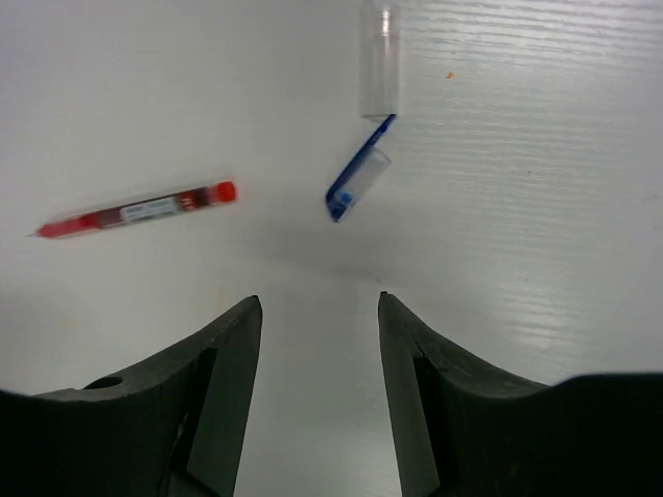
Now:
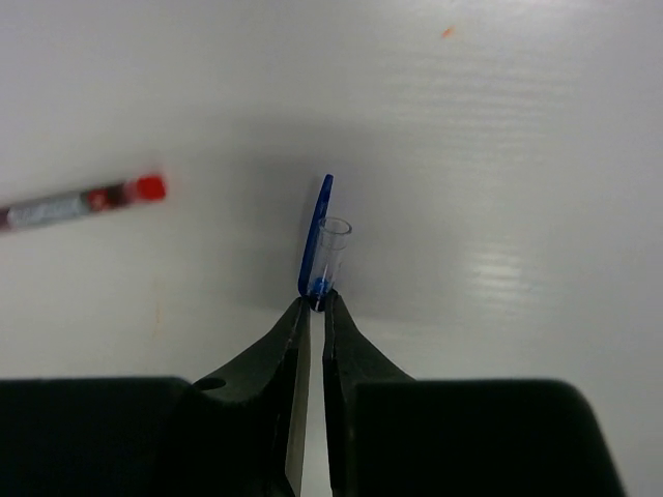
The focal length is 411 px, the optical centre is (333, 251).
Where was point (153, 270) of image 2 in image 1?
[221, 259]
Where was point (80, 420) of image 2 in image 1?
on the gripper
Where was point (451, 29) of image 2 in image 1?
[449, 76]
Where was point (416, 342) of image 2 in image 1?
hidden
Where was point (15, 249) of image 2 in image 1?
[119, 241]
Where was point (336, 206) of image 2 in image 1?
moved
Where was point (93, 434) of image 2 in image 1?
on the gripper
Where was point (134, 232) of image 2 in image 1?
[209, 228]
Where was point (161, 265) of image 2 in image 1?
[227, 255]
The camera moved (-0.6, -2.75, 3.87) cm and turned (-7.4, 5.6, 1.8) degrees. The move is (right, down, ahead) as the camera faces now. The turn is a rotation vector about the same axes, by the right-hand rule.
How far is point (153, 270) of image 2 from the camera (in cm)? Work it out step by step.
Match in image 1: (221, 259)
Lens distortion: small
Without the rotation = (221, 259) rotated by (7.4, -5.6, -1.8) degrees = (175, 209)
Shift in y = 209 − 270 = -61 px
Pixels from centre = 209 − 251 = -42 px
Depth = (focal length × move down − pixels from centre × move ahead) ÷ shift = (411 × (-2.75) − (-42) × 3.87) ÷ (-61) = (-1130.25 − (-162.54)) ÷ (-61) = -967.71 ÷ (-61) = 15.9 cm
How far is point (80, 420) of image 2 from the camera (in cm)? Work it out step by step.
Match in image 1: it moves with the camera, so can't triangulate
Depth by eye ≈ 3.2 cm
